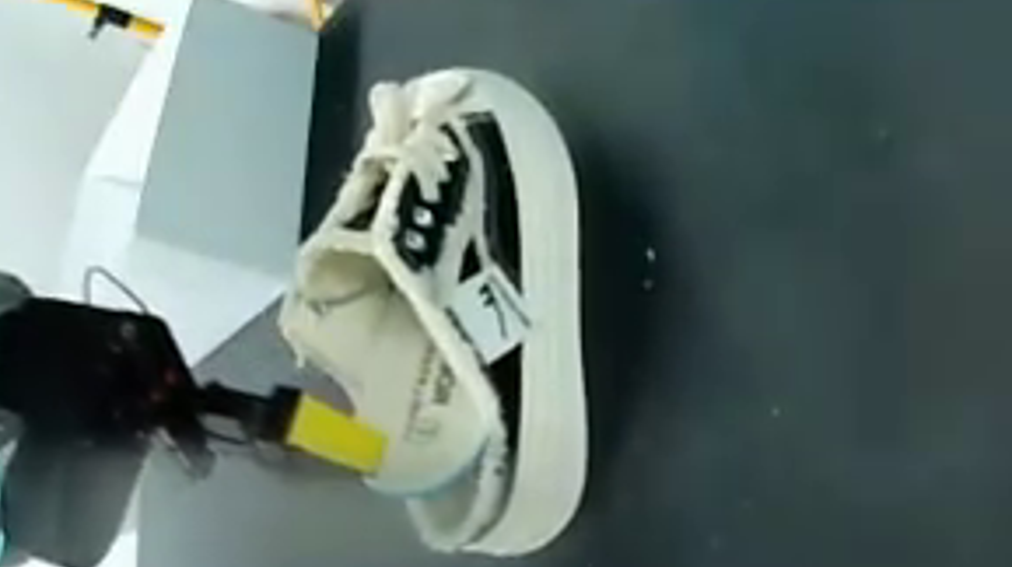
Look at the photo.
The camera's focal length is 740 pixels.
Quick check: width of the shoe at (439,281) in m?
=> 0.137 meters
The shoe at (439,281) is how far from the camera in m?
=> 0.303 meters
